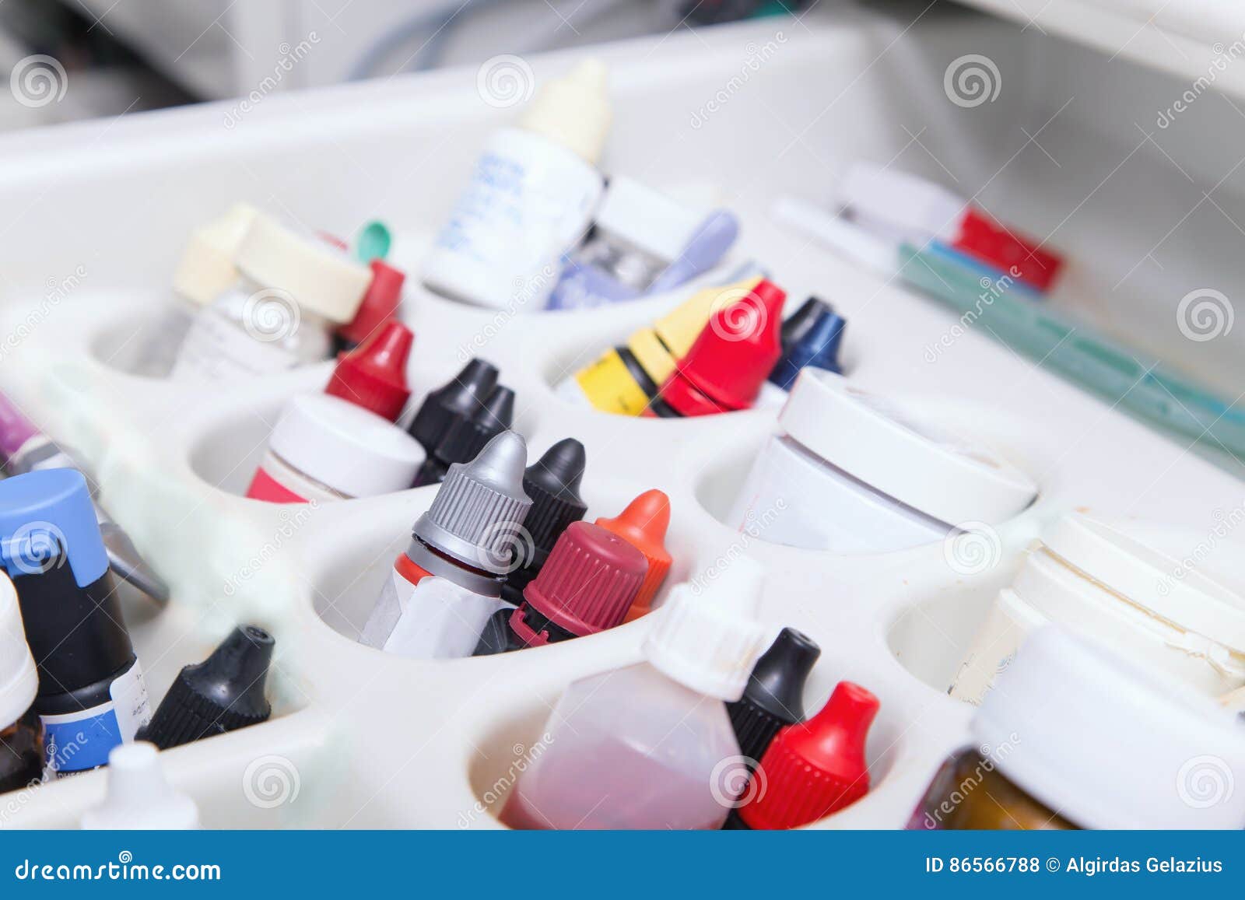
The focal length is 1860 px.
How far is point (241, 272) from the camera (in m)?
0.405
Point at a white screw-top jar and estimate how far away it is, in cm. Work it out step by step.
Location: (869, 476)
Endpoints: (752, 466), (1036, 485)
Apparent size = sqrt((1036 - 752)^2 + (485 - 466)^2) = 285 px
Physical size: about 5.4 cm
Depth = focal length * physical size / apparent size = 1860 * 5.4 / 285 = 35.2 cm
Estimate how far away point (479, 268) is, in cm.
42.7
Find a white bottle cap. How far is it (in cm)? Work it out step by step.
Location: (900, 453)
Endpoints: (788, 398), (1022, 508)
Apparent size = sqrt((1022 - 788)^2 + (508 - 398)^2) = 259 px
Physical size: about 4.8 cm
Depth = focal length * physical size / apparent size = 1860 * 4.8 / 259 = 34.5 cm
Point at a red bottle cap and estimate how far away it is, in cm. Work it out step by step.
Location: (815, 763)
Endpoints: (761, 828), (871, 694)
Apparent size = sqrt((871 - 761)^2 + (828 - 694)^2) = 173 px
Physical size: about 2.7 cm
Depth = focal length * physical size / apparent size = 1860 * 2.7 / 173 = 29.0 cm
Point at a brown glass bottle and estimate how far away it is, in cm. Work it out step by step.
Location: (981, 800)
Endpoints: (927, 790), (1076, 825)
Apparent size = sqrt((1076 - 927)^2 + (825 - 790)^2) = 153 px
Physical size: about 2.2 cm
Depth = focal length * physical size / apparent size = 1860 * 2.2 / 153 = 26.7 cm
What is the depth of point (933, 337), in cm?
43.6
